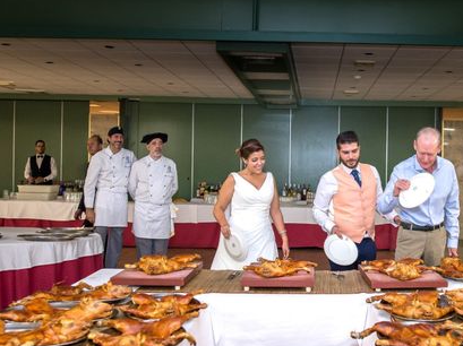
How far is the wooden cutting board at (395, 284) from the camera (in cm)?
272.3
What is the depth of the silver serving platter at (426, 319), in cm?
217.6
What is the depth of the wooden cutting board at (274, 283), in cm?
275.8
